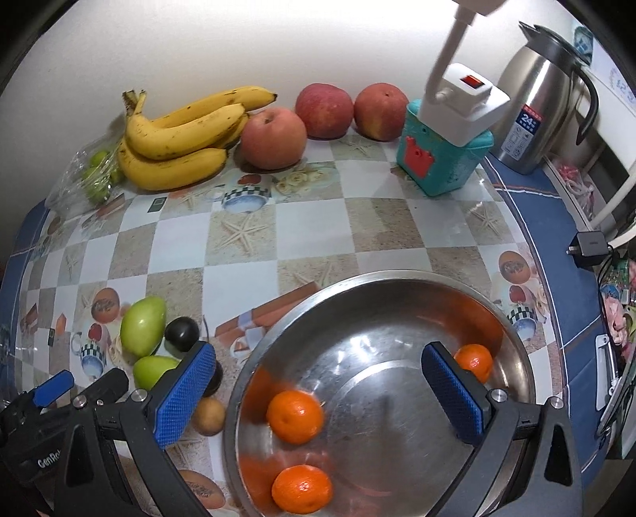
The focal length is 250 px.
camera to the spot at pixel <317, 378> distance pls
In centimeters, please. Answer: roughly 16.7 cm
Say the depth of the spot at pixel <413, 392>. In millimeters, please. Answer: roughly 161 mm
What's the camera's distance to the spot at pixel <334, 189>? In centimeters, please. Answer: roughly 23.9 cm
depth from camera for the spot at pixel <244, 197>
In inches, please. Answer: roughly 9.2 in
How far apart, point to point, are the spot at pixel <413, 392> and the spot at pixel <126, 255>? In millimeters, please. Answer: roughly 309 mm
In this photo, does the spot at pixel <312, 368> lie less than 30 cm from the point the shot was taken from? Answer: yes
